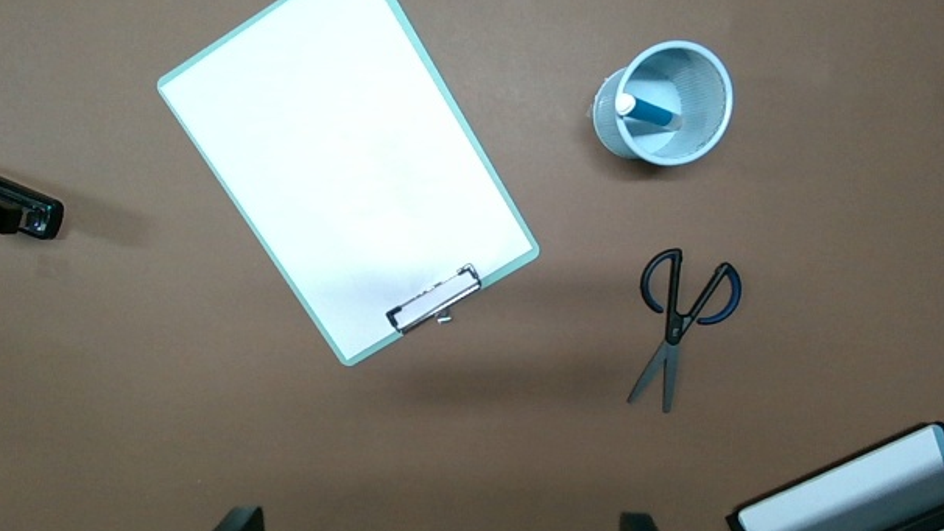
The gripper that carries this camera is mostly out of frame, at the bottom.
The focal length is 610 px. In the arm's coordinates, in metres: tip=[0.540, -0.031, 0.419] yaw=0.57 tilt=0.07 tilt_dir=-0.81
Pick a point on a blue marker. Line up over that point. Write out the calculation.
Blue marker: pixel (630, 106)
Spot straight below the gripper: (464, 289)
Gap right in the picture ≈ 0.122 m
Gap up in the picture ≈ 0.150 m
Picture right, in the arm's axes = (cos(yaw), sin(yaw)) = (cos(0.57), sin(0.57)) = (0.842, 0.540)
Picture up, in the arm's axes = (-sin(yaw), cos(yaw)) = (-0.540, 0.842)
Move = gap right × picture right + gap up × picture up = 0.122 × (0.842, 0.540) + 0.150 × (-0.540, 0.842) = (0.022, 0.192) m
Target = tip + move = (0.540, -0.031) + (0.022, 0.192) = (0.562, 0.161) m
Distance to move = √(0.022² + 0.192²) = 0.193 m
Lined up already (within 0.02 m)? 0.193 ≥ 0.02, so no
